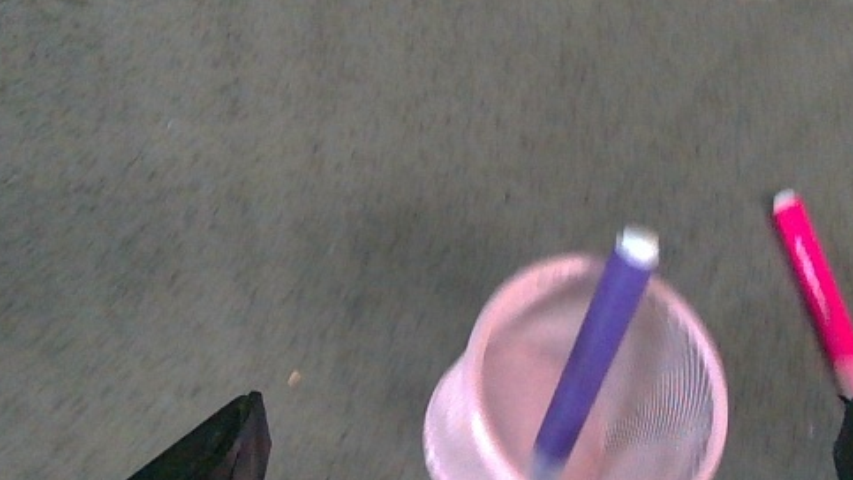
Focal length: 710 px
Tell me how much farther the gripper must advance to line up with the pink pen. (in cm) 26.3 centimetres
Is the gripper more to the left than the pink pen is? yes
